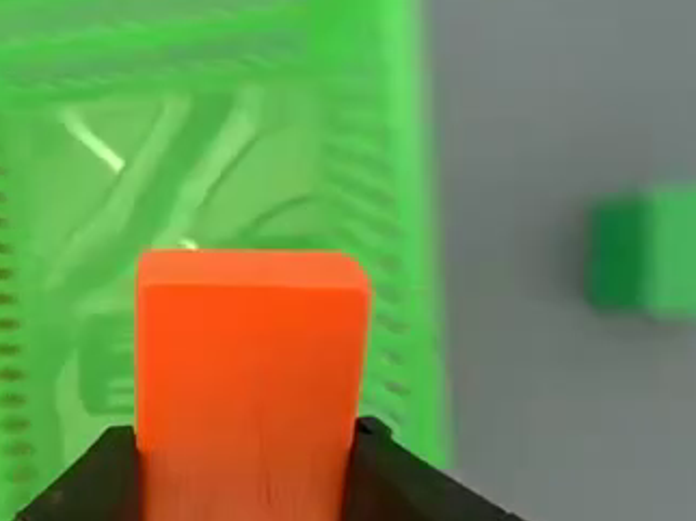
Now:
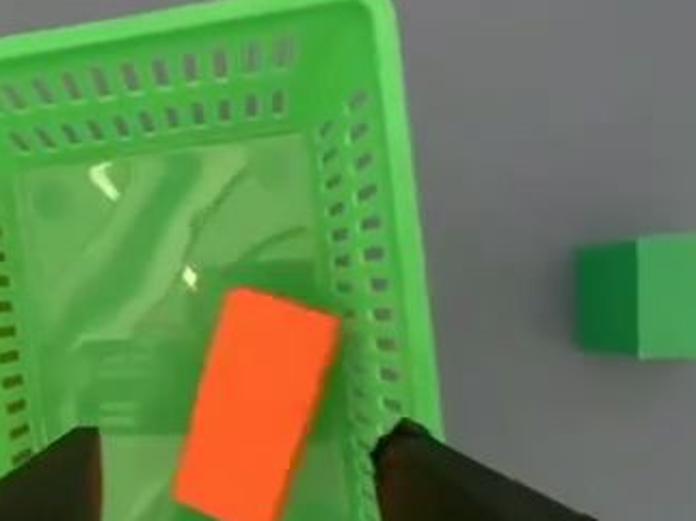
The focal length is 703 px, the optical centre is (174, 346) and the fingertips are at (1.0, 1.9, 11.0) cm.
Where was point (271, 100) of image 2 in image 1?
[283, 40]
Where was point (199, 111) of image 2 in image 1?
[210, 51]
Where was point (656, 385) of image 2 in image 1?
[668, 343]
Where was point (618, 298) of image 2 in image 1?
[635, 254]
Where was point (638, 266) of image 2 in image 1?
[658, 223]
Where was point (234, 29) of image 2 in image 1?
out of view
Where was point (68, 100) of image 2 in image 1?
[73, 30]
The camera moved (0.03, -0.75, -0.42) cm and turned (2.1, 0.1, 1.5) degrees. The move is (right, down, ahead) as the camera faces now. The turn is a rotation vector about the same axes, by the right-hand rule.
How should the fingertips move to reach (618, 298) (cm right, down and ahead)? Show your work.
In image 1: (635, 254)
Lens distortion: small
Corrected for the turn = (635, 254) rotated by (-2.1, -0.1, -1.5) degrees = (629, 268)
Shift in y = 268 − 298 = -30 px
Pixels from centre = 268 − 346 = -78 px
Depth = (focal length × move down − pixels from centre × move ahead) ÷ shift = (703 × (-0.75) − (-78) × (-0.42)) ÷ (-30) = (-527.25 − 32.76) ÷ (-30) = -560.01 ÷ (-30) = 18.7 cm
Right of the camera ≈ 12.0 cm
Down from the camera ≈ -1.3 cm
Offset = (right, down, depth) − fingertips = (12.0, -1.3, 18.7) − (1.0, 1.9, 11.0) = (11.0, -3.2, 7.7) cm
Would the fingertips close on that exact spot? no
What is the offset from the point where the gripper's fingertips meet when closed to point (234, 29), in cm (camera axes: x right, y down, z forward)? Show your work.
In image 1: out of view, so can't triangulate
Depth ≈ 15.4 cm
Right of the camera = (x − centre x) × depth ÷ focal length = (234 − 174) × 15.4 ÷ 703 = 1.3 cm
Down from the camera = (y − centre y) × depth ÷ focal length = (29 − 346) × 15.4 ÷ 703 = -6.9 cm
Offset = (right, down, depth) − fingertips = (1.3, -6.9, 15.4) − (1.0, 1.9, 11.0) = (0.3, -8.8, 4.4) cm
Would the fingertips close on that exact spot? no
